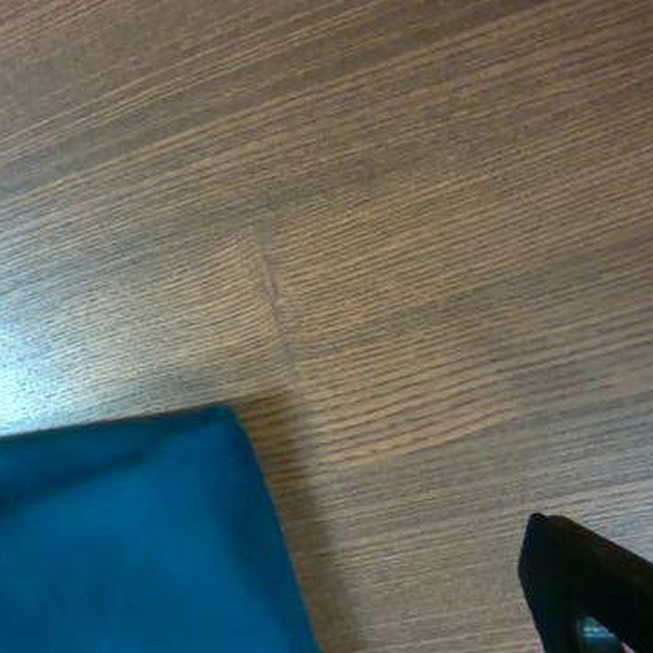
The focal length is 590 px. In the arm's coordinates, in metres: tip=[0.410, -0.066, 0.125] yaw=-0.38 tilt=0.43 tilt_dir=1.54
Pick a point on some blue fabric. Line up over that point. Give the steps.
Blue fabric: at (122, 546)
Going straight down, the gripper lands at: (308, 405)
Gap right in the picture ≈ -0.074 m
Gap up in the picture ≈ -0.059 m
Picture right, in the arm's axes = (cos(yaw), sin(yaw)) = (cos(-0.38), sin(-0.38)) = (0.929, -0.371)
Picture up, in the arm's axes = (-sin(yaw), cos(yaw)) = (0.371, 0.929)
Move = gap right × picture right + gap up × picture up = -0.074 × (0.929, -0.371) + (-0.059) × (0.371, 0.929) = (-0.091, -0.027) m
New position = tip + move = (0.410, -0.066) + (-0.091, -0.027) = (0.319, -0.093) m
Distance to move = √((-0.091)² + (-0.027)²) = 0.095 m
Lined up before moving (within 0.02 m)? 0.095 ≥ 0.02, so no
